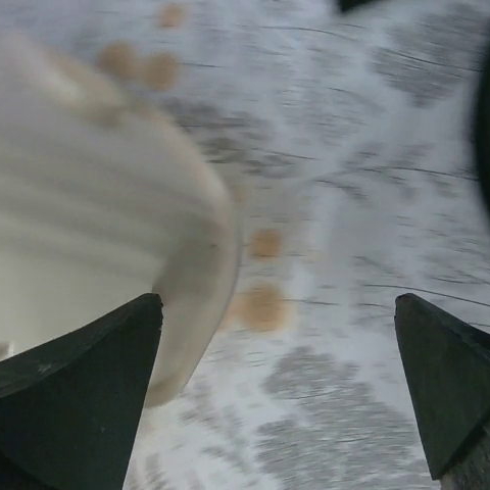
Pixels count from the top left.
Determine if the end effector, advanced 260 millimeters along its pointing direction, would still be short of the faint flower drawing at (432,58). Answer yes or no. no
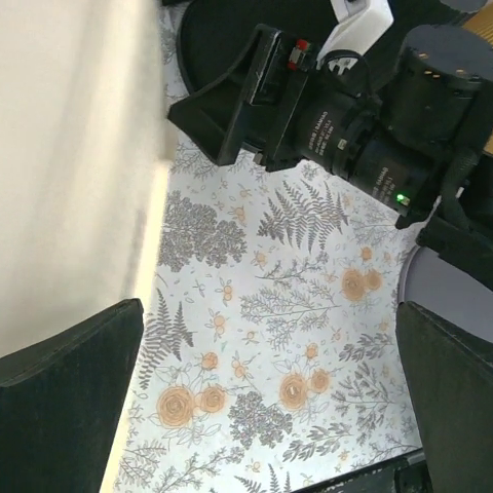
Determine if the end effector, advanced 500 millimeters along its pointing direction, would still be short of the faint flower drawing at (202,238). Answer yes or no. no
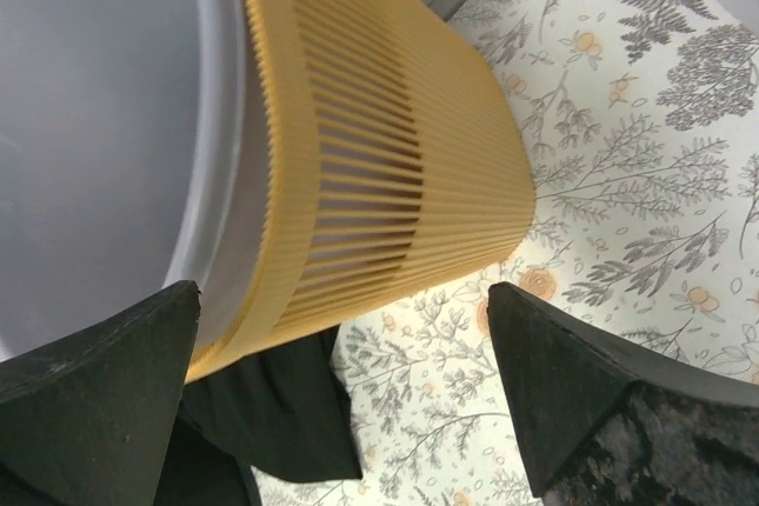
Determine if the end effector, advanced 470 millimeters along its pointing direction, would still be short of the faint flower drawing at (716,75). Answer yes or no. no
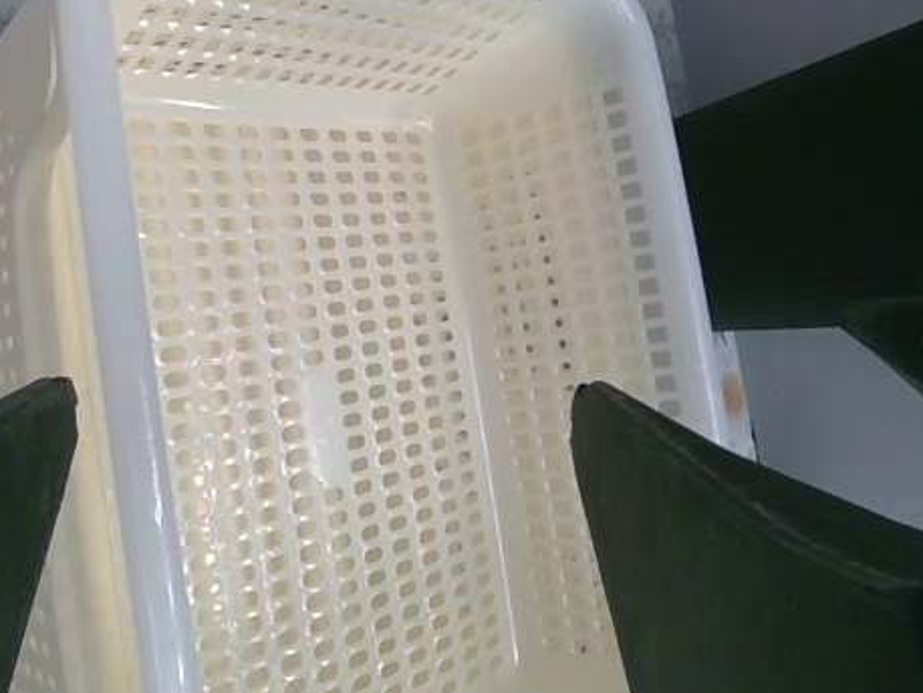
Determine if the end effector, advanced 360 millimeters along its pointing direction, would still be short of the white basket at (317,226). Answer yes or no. no
